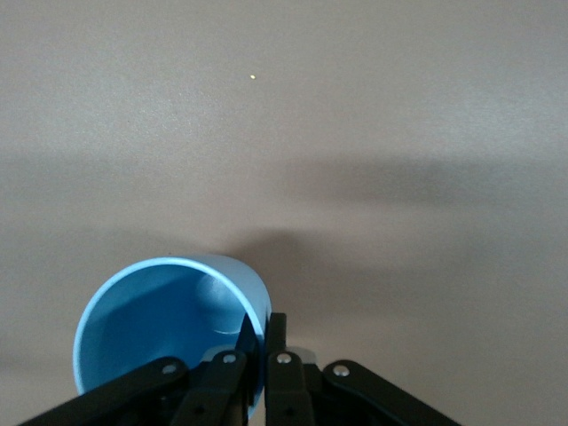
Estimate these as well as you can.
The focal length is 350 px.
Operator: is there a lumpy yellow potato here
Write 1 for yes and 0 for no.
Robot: 0
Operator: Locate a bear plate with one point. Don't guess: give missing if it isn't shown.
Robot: missing
